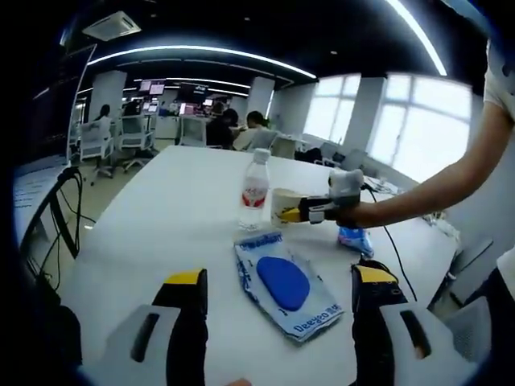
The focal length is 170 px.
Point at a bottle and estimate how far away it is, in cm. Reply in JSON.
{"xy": [256, 184], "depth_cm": 32.5}
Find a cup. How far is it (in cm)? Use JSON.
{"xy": [285, 199], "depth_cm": 37.3}
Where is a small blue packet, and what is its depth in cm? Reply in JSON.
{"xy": [356, 239], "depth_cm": 38.6}
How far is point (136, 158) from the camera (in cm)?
219.2
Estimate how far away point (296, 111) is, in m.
4.934
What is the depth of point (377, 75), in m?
2.192
